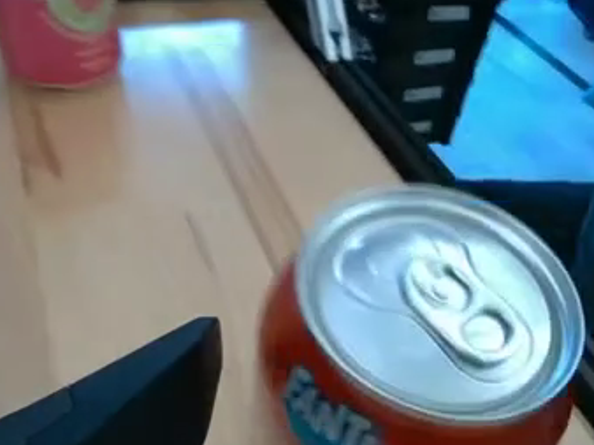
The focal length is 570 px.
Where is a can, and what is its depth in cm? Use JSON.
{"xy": [422, 320], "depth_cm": 10.2}
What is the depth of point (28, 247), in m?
0.246
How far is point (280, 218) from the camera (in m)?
0.285
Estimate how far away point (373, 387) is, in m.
0.094
